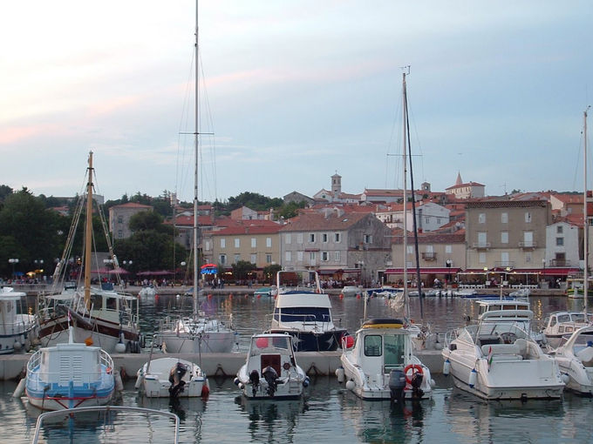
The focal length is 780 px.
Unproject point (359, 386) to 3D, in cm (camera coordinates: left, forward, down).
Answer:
(-187, 2311, 489)

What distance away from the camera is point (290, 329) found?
31.4m

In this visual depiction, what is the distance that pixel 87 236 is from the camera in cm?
3309

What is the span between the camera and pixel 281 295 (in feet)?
116

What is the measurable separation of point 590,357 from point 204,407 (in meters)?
12.1

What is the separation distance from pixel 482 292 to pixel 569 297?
319 inches

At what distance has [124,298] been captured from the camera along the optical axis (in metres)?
33.7

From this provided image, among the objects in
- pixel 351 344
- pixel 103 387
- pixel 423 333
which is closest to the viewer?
pixel 103 387

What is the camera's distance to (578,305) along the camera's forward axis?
2674 inches

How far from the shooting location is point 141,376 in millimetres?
23964

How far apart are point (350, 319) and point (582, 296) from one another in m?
30.2

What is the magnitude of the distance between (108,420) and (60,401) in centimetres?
146

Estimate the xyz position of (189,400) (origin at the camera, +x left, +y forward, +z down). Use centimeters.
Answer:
(322, 2344, 537)

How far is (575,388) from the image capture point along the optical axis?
2394cm

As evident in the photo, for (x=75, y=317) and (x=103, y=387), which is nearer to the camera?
(x=103, y=387)

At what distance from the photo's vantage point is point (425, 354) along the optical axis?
92.7ft

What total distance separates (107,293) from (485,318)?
15.8 metres

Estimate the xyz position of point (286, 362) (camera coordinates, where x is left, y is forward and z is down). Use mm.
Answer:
(306, 23763, 4294)

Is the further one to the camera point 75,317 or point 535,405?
point 75,317

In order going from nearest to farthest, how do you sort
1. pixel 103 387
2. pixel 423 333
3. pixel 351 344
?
pixel 103 387, pixel 351 344, pixel 423 333

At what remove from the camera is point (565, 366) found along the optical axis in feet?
81.0

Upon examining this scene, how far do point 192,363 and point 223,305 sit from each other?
44.9 meters

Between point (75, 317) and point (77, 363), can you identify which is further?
point (75, 317)
